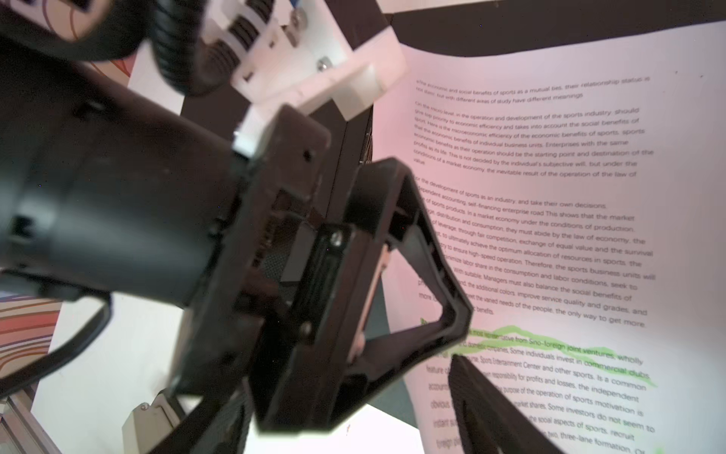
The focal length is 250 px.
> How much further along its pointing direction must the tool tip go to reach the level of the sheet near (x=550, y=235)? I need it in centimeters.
About 8.3 centimeters.
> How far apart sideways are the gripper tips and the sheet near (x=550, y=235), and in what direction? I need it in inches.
Roughly 5.2 inches right.
